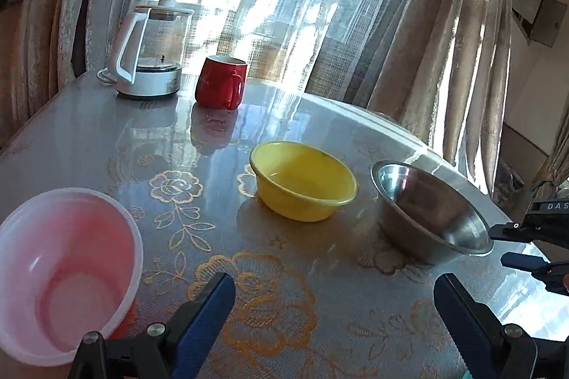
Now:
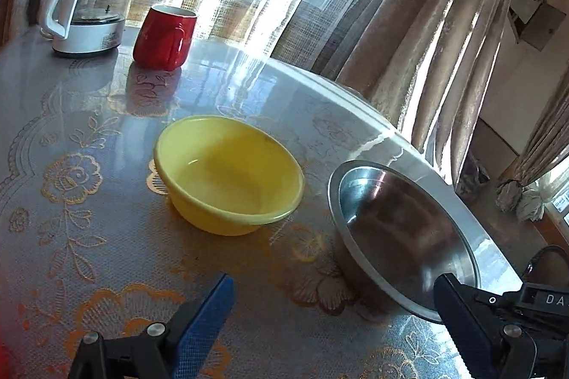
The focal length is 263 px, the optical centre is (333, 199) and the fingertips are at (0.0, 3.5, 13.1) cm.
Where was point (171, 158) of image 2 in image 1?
[262, 168]
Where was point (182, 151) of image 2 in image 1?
[266, 165]
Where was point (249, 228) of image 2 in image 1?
[322, 214]
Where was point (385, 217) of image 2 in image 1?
[414, 201]
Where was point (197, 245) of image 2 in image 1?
[285, 227]
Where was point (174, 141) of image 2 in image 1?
[261, 157]
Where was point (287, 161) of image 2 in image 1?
[342, 169]
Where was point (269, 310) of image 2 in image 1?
[340, 270]
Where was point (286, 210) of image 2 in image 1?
[349, 198]
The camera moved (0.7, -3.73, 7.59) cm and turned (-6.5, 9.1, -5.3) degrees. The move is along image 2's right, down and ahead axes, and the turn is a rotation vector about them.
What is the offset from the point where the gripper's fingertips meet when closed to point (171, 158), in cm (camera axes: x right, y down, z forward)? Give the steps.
Match in image 1: (262, 168)
Lens distortion: too large to triangulate
Estimated depth ≈ 15.7 cm
Right of the camera ≈ -11.3 cm
Down from the camera ≈ -2.9 cm
Offset = (right, down, depth) - fingertips = (-11.3, -2.9, 15.7) - (0.0, 3.5, 13.1) = (-11.3, -6.4, 2.6) cm
Between the fingers? no
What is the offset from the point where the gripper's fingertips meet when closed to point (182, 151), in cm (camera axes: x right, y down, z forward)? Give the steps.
Match in image 1: (266, 165)
Lens distortion: too large to triangulate
Estimated depth ≈ 17.2 cm
Right of the camera ≈ -11.3 cm
Down from the camera ≈ -3.7 cm
Offset = (right, down, depth) - fingertips = (-11.3, -3.7, 17.2) - (0.0, 3.5, 13.1) = (-11.3, -7.2, 4.1) cm
Between the fingers? no
